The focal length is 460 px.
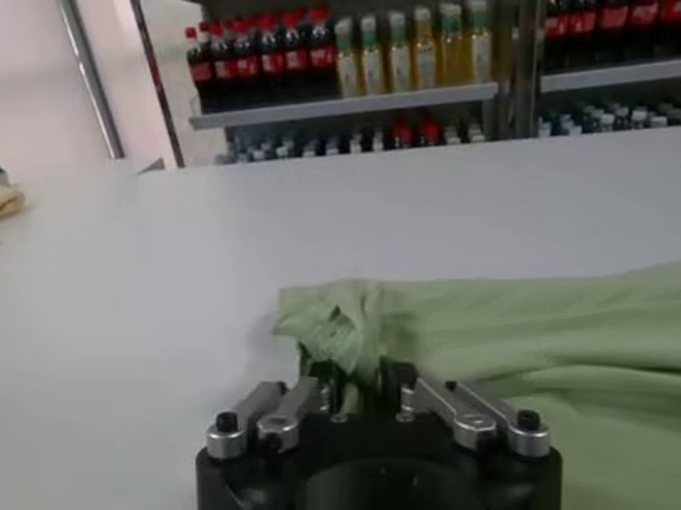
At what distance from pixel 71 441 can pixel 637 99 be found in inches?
60.81

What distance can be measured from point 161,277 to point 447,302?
0.713 ft

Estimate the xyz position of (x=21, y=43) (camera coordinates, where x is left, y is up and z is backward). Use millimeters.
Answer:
(1363, 902, -1931)

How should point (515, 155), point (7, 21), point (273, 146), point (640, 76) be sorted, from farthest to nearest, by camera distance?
point (7, 21) > point (273, 146) > point (640, 76) > point (515, 155)

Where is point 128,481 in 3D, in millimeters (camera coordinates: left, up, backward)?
(94, -100, -198)

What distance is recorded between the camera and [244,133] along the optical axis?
5.150 feet

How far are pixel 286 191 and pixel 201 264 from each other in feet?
0.46

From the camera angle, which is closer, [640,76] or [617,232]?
[617,232]

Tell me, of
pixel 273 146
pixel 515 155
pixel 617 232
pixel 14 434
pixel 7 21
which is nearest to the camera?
pixel 14 434

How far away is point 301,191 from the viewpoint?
18.23 inches

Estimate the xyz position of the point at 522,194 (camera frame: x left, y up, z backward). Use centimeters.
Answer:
(-15.3, 5.1, -38.7)

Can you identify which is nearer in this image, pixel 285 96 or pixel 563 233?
pixel 563 233

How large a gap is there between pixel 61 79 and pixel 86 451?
226.7cm

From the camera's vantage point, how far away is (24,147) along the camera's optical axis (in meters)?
2.14

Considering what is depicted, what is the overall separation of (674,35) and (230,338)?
1389 millimetres

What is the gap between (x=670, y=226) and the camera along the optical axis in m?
0.32

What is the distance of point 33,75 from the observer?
6.522 feet

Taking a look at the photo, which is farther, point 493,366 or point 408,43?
point 408,43

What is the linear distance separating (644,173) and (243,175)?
39.7 centimetres

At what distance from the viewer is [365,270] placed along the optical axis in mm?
320

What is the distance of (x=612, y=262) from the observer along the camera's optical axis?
0.29 metres

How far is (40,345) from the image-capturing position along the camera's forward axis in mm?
295

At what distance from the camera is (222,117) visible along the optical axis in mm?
1342
